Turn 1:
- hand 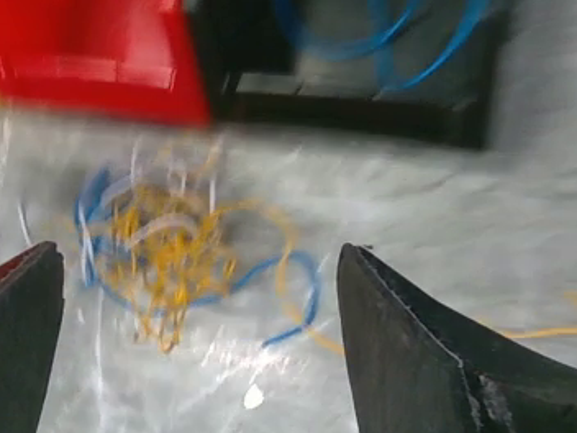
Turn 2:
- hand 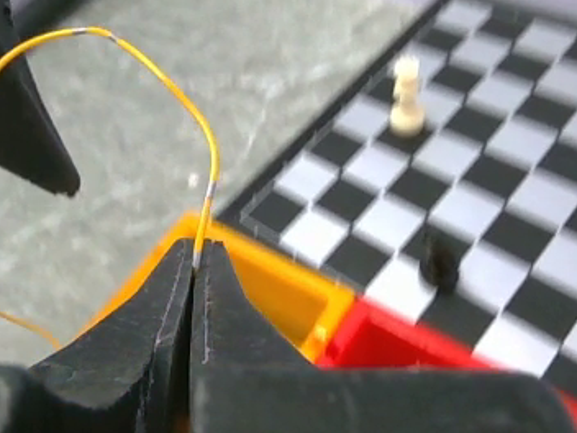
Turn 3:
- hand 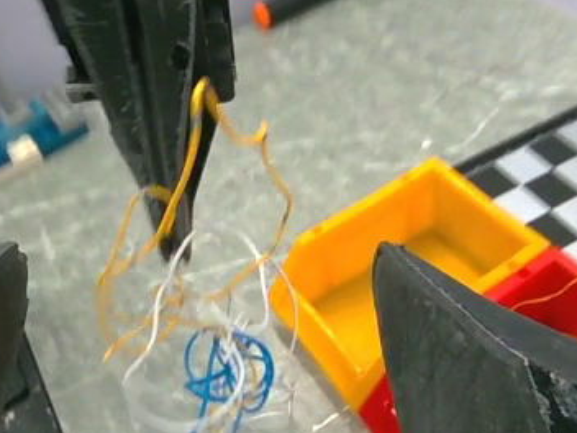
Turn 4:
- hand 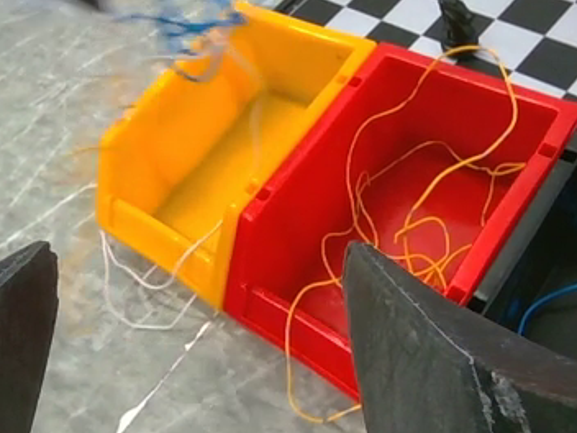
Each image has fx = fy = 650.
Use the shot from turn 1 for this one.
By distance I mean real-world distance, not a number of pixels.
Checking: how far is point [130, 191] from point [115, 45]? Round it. about 8 centimetres
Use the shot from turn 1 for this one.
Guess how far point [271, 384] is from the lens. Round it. about 31 centimetres
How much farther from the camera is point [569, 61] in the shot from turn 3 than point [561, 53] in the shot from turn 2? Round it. 22 centimetres
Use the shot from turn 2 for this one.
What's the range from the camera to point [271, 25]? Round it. about 63 centimetres
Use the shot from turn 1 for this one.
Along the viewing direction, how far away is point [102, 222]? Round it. about 34 centimetres
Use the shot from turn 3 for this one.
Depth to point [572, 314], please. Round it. about 49 centimetres
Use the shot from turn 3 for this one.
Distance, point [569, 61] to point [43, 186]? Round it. about 60 centimetres
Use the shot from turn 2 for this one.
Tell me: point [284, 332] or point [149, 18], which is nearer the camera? point [284, 332]
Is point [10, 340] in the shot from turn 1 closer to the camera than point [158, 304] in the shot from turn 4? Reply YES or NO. YES
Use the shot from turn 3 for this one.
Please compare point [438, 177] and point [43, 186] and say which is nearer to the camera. point [438, 177]
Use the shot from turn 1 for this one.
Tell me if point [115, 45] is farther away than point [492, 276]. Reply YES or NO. YES
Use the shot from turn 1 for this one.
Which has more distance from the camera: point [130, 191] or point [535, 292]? point [130, 191]
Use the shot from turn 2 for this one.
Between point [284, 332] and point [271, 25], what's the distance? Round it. about 33 centimetres
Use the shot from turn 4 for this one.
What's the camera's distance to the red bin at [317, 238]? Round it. about 40 centimetres
